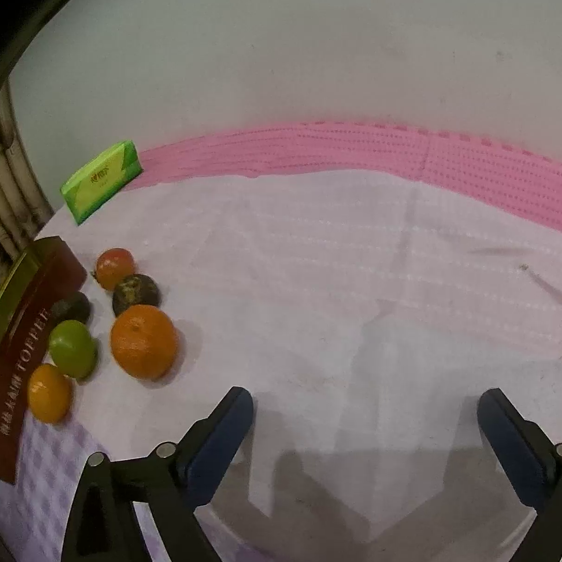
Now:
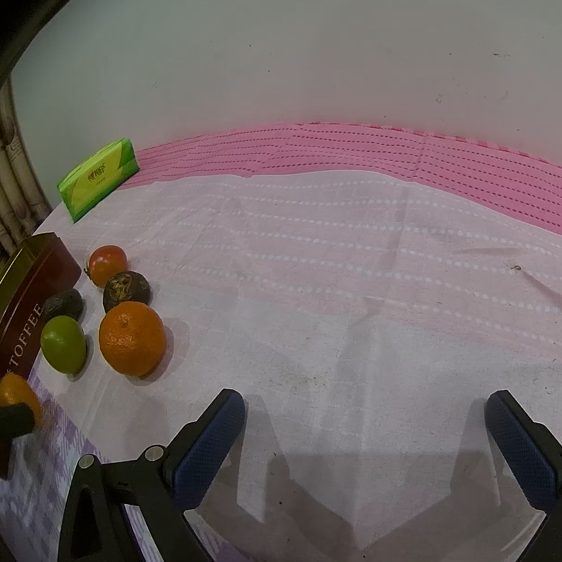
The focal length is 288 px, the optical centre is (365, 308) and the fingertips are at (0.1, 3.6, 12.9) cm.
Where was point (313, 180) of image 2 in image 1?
[321, 181]
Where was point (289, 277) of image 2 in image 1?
[301, 279]
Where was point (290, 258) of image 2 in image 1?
[301, 260]
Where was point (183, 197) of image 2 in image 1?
[190, 199]
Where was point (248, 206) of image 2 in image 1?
[257, 207]
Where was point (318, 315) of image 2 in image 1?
[332, 317]
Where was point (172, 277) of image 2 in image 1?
[183, 280]
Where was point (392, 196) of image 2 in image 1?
[400, 196]
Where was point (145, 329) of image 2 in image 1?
[158, 333]
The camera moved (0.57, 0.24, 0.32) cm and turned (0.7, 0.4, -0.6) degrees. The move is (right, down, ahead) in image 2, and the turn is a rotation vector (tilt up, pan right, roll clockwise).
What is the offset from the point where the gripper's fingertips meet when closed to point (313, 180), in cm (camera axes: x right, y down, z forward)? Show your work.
Match in image 1: (321, 181)
Lens distortion: too large to triangulate
Estimated depth ≈ 21.4 cm
Right of the camera ≈ -4.2 cm
Down from the camera ≈ -10.3 cm
From the fingertips = (right, down, depth) - fingertips = (-4.2, -10.3, 21.4) - (0.1, 3.6, 12.9) = (-4.3, -13.9, 8.5) cm
If I closed now, would that point be between the fingertips? no
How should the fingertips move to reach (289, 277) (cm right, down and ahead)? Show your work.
Match in image 1: (301, 279)
Lens distortion: too large to triangulate
Estimated depth ≈ 15.4 cm
Right of the camera = (x - centre x) × depth / focal length = (289 - 365) × 15.4 / 288 = -4.1 cm
Down from the camera = (y - centre y) × depth / focal length = (277 - 308) × 15.4 / 288 = -1.7 cm
From the fingertips = (right, down, depth) - fingertips = (-4.1, -1.7, 15.4) - (0.1, 3.6, 12.9) = (-4.2, -5.3, 2.5) cm
If I closed now, would that point be between the fingertips? no
